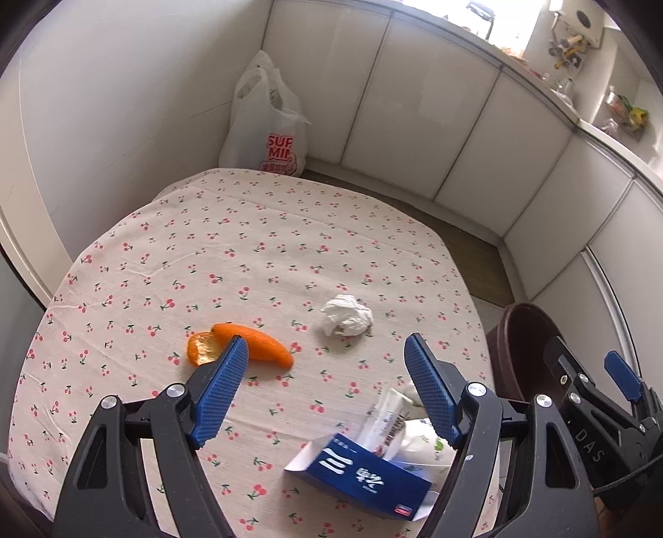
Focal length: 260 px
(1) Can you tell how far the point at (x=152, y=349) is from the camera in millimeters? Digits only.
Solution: 209
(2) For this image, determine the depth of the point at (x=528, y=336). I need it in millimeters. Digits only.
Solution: 398
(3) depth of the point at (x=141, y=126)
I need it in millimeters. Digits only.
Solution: 359
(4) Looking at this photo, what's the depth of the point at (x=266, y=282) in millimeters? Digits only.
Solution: 300
